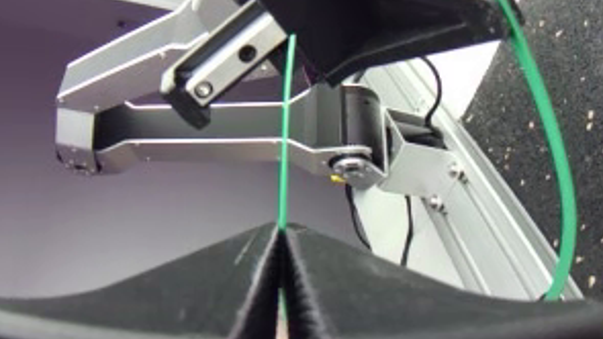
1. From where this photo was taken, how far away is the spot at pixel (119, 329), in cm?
That's 4.1 centimeters.
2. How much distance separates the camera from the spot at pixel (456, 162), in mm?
Maybe 419 millimeters.
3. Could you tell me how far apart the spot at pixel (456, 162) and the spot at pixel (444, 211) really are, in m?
Approximately 0.050 meters.
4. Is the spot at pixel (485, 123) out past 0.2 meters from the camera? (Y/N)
Y
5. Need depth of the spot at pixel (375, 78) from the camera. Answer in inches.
Looks like 24.7 inches.
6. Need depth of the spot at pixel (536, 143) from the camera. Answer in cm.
Somewhere near 35.3 centimeters.
